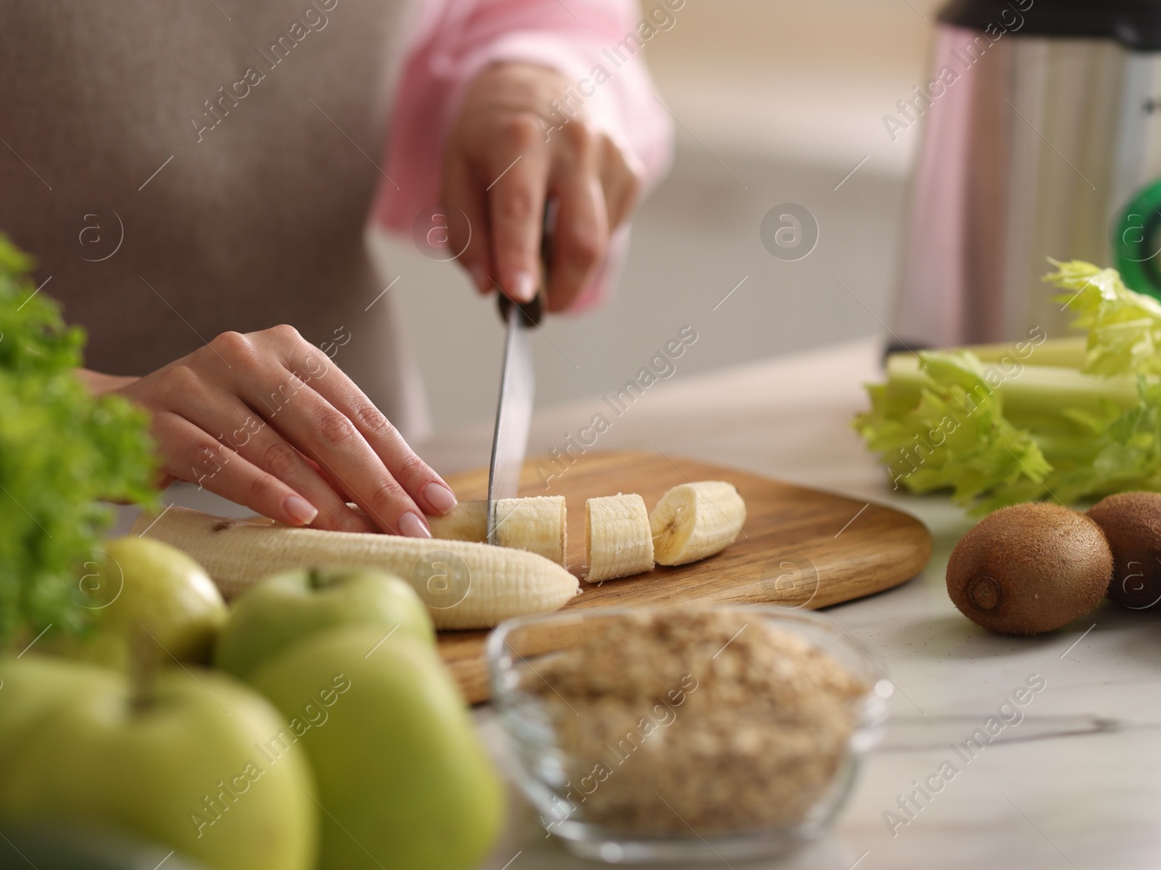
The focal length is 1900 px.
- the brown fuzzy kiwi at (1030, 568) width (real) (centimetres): 5
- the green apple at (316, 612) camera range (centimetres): 57
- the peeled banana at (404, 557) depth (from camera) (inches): 28
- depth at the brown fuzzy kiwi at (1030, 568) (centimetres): 70
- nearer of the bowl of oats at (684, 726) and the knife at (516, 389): bowl of oats
